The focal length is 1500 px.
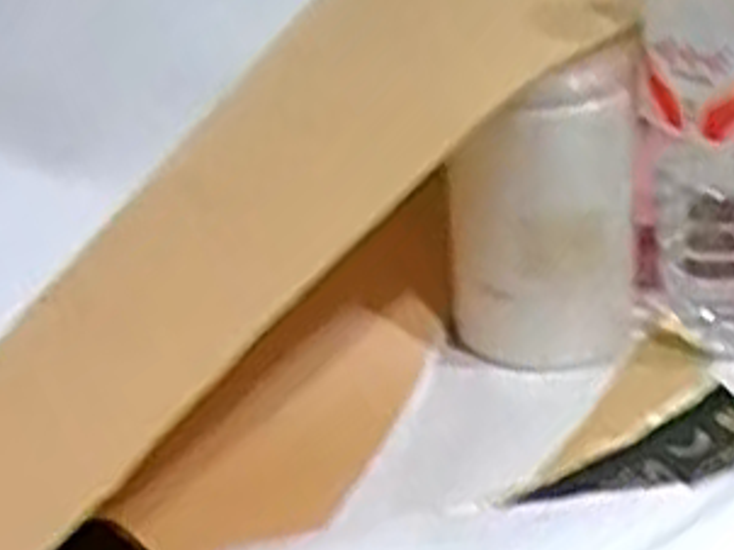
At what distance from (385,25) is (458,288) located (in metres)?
0.12

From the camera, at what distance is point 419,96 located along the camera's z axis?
688 mm

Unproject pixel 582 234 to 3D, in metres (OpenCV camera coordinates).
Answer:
(0.093, -0.017, 0.645)

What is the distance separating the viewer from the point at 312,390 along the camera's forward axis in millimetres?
659

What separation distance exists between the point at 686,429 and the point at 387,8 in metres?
0.23

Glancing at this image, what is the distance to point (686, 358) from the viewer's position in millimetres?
677

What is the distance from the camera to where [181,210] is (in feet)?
2.02

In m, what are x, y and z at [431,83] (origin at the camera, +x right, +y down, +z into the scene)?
(0.030, -0.088, 0.689)

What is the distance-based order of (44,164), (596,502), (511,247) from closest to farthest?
(596,502)
(511,247)
(44,164)

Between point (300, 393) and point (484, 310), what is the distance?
3.71 inches

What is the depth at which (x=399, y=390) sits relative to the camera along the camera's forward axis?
67.5 cm

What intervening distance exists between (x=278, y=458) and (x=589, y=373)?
5.95 inches

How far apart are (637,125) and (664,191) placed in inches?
1.68

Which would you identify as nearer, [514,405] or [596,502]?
[596,502]

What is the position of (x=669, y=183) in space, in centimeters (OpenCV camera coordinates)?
(13.5, -4.1, 66.9)

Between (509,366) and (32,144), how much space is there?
0.29 metres

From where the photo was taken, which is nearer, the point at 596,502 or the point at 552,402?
the point at 596,502

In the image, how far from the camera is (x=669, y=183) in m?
0.67

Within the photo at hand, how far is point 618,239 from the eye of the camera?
0.66 m

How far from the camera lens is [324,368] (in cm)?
66.6

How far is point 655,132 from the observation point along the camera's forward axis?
0.65m

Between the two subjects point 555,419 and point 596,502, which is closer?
point 596,502

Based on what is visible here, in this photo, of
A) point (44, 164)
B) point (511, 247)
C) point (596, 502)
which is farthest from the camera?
point (44, 164)
